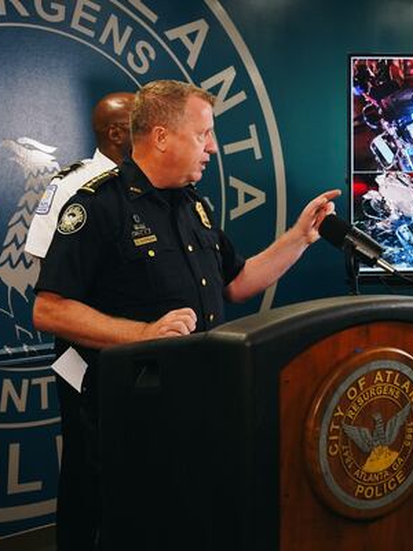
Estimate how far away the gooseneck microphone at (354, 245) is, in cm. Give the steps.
Edges: (320, 224), (396, 272)
Physical span across the line of sight ≈ 18.3 cm
Span in pixels = √((396 - 320)² + (272 - 224)²) = 90 px
Focal length ≈ 830 px
Depth = focal length · physical span / span in pixels = 830 · 18.3 / 90 = 168.8 cm
